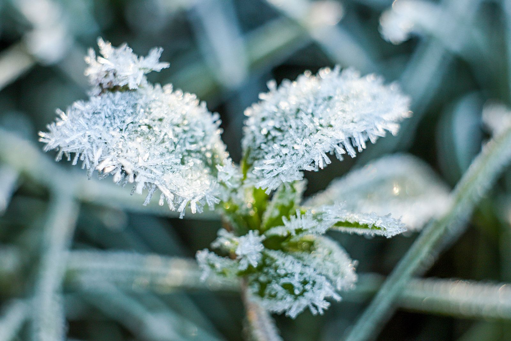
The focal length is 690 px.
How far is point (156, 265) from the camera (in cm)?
9.7
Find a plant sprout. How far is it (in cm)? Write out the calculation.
Pixel: (260, 180)
Opposite edges: (58, 112), (417, 226)
Apparent size = sqrt((417 - 58)**2 + (226 - 112)**2) = 377 px
Real size ~ 3.8 cm
Distance from the camera = focal length * real size / apparent size = 690 * 3.8 / 377 = 7.0 cm
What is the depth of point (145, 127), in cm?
6.7
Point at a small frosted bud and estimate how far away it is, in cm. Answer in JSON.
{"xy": [121, 66], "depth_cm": 6.9}
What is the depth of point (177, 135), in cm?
7.0
